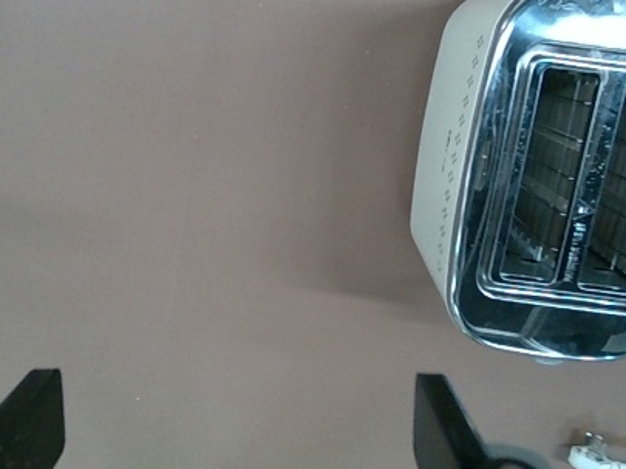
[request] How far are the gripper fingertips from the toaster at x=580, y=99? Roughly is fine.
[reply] about 31 centimetres
